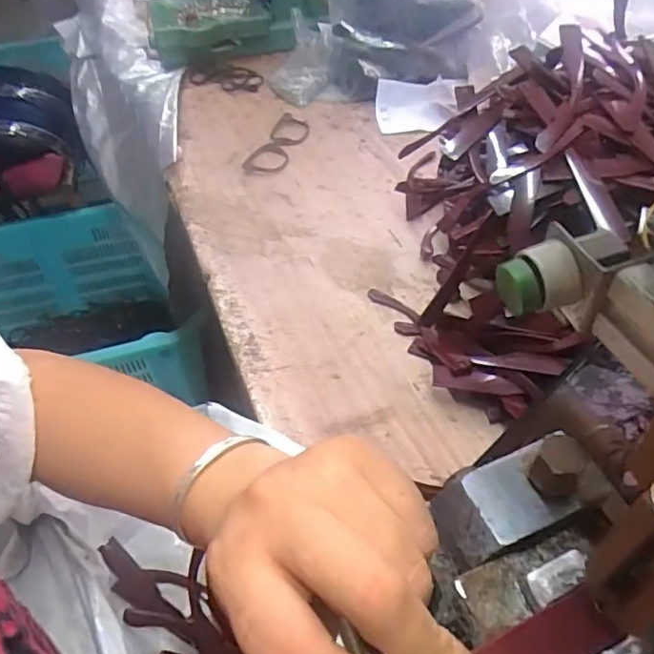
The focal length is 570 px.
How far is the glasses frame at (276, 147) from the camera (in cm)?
75.8
